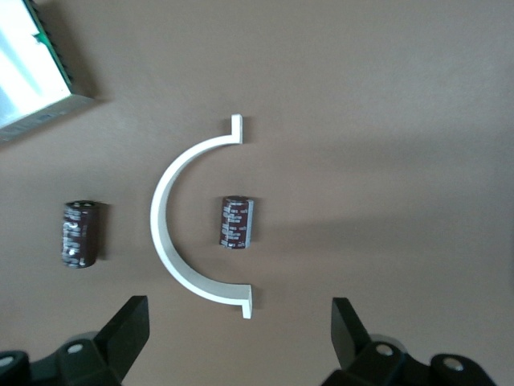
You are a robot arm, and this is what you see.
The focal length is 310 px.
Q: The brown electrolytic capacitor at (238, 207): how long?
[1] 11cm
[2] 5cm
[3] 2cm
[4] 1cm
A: [2] 5cm
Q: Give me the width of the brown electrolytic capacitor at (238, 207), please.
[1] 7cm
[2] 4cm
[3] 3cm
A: [3] 3cm
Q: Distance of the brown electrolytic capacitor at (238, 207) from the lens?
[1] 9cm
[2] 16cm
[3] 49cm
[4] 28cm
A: [4] 28cm
